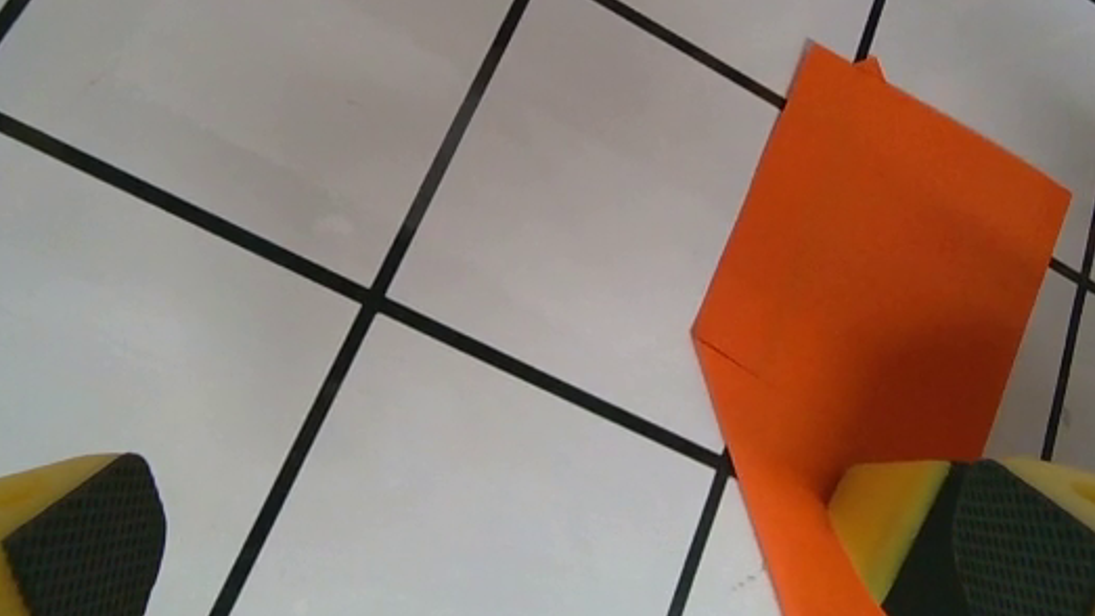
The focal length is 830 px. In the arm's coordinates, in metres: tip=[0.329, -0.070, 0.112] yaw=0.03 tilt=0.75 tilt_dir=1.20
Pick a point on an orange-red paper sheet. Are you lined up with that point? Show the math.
Orange-red paper sheet: at (878, 277)
Going straight down, the gripper lands at: (401, 434)
Gap right in the image ≈ 0.135 m
Gap up in the image ≈ 0.040 m
Image right, in the arm's axes = (cos(yaw), sin(yaw)) = (cos(0.03), sin(0.03)) = (1.000, 0.030)
Image up, in the arm's axes = (-sin(yaw), cos(yaw)) = (-0.030, 1.000)
Move = gap right × image right + gap up × image up = 0.135 × (1.000, 0.030) + 0.040 × (-0.030, 1.000) = (0.134, 0.044) m
New position = tip + move = (0.329, -0.070) + (0.134, 0.044) = (0.463, -0.026) m
Distance to move = √(0.134² + 0.044²) = 0.141 m
Lined up (within 0.02 m)? 0.141 ≥ 0.02, so no
